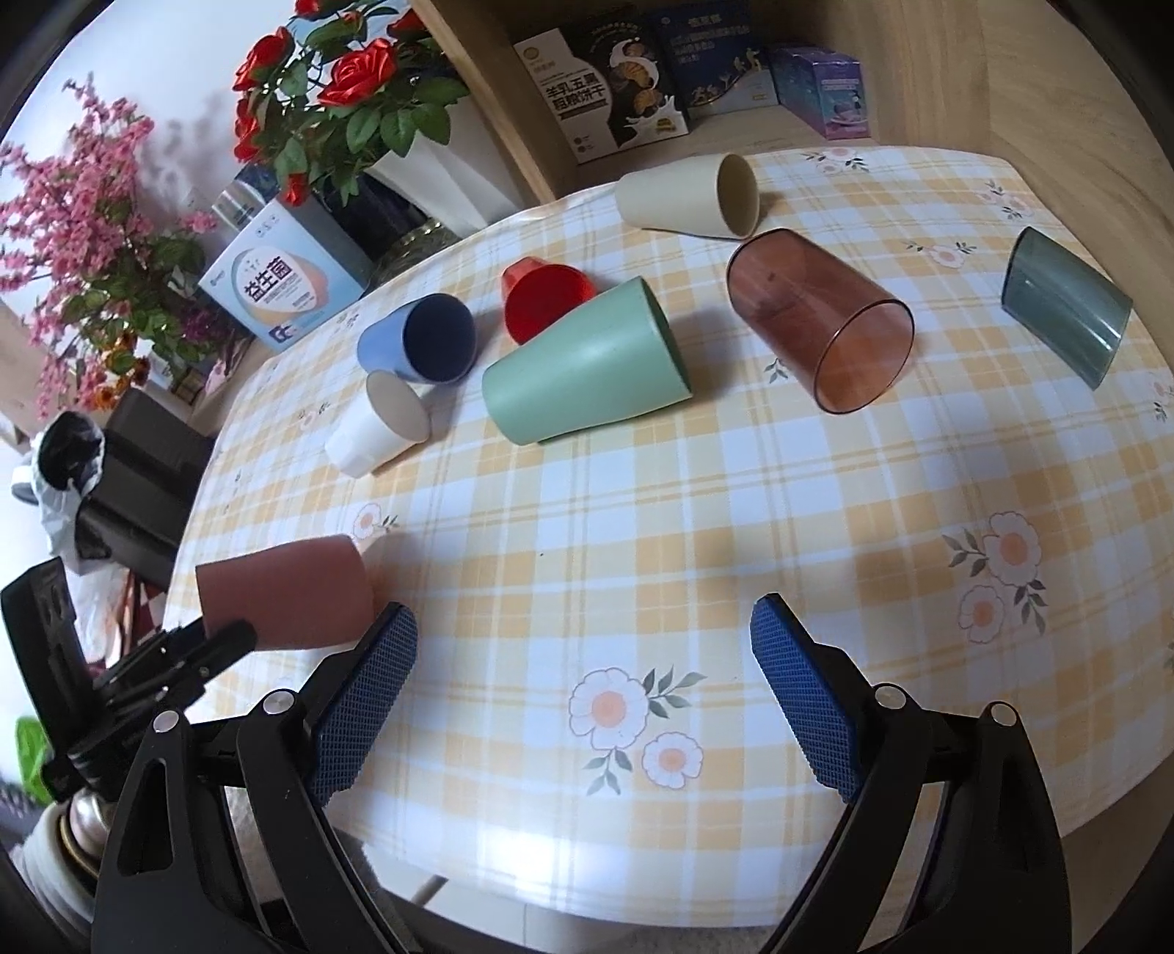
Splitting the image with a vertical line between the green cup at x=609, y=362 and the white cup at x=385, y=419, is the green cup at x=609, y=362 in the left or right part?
right
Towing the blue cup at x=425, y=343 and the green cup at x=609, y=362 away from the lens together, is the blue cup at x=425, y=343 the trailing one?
no
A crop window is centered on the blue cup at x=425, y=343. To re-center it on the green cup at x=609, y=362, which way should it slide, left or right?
right
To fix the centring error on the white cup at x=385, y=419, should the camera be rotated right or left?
left
